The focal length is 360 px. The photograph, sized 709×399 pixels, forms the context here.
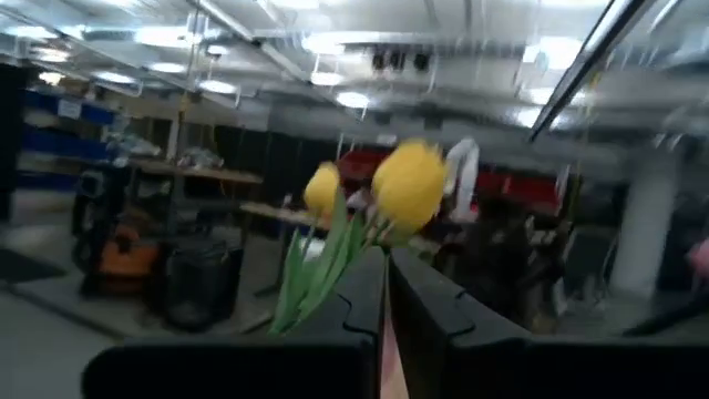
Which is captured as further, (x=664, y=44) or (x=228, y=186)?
(x=228, y=186)

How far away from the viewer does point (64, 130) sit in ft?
12.90

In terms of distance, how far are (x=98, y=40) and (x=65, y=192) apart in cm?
201.2

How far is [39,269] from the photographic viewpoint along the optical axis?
2.75 meters

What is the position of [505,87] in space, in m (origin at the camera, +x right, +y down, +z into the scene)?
(1.616, -1.257, 3.873)

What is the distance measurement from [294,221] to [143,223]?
46.04 inches

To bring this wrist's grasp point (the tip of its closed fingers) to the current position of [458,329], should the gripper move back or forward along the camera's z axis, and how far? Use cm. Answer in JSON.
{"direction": "back", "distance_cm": 5.0}

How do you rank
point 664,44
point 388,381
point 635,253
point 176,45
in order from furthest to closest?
1. point 176,45
2. point 635,253
3. point 664,44
4. point 388,381

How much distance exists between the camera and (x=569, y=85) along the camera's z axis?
114.16 inches

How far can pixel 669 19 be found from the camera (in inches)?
105.82

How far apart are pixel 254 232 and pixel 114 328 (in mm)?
2200

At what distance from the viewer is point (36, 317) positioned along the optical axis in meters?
2.10

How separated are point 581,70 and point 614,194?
6.814 ft

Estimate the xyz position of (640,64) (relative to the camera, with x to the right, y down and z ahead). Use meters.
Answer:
(2.515, -1.221, 3.139)

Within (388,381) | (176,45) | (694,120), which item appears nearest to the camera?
(388,381)

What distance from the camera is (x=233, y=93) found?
15.327 feet

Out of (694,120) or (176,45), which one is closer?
(694,120)

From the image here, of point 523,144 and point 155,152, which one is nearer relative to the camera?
point 155,152

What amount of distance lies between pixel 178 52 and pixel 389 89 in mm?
2700

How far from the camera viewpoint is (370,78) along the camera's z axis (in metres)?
4.38

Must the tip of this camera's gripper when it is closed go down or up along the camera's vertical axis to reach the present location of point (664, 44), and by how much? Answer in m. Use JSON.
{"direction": "up", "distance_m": 1.309}

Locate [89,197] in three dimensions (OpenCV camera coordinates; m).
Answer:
(-2.558, -0.047, 3.393)

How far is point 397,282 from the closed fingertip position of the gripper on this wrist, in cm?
2.0

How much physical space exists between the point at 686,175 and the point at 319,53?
4.34 m

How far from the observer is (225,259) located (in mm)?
2456

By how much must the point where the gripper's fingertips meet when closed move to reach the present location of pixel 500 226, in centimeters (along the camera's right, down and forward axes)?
(23.3, 2.1, 49.7)

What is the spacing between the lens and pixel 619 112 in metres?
3.68
